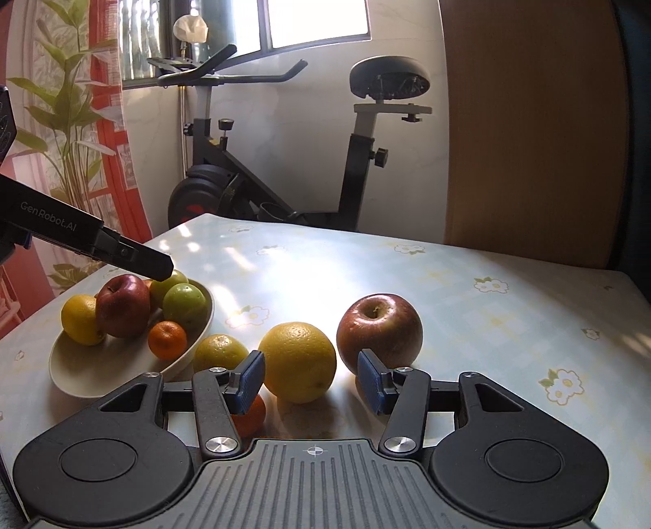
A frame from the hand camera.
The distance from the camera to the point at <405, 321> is nineteen centimetres.
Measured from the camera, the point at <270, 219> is seventy-two centimetres away.
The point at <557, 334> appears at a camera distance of twenty-two centimetres.
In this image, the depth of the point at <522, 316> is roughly twenty-six centimetres.
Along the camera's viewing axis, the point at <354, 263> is thirty-nine centimetres out.
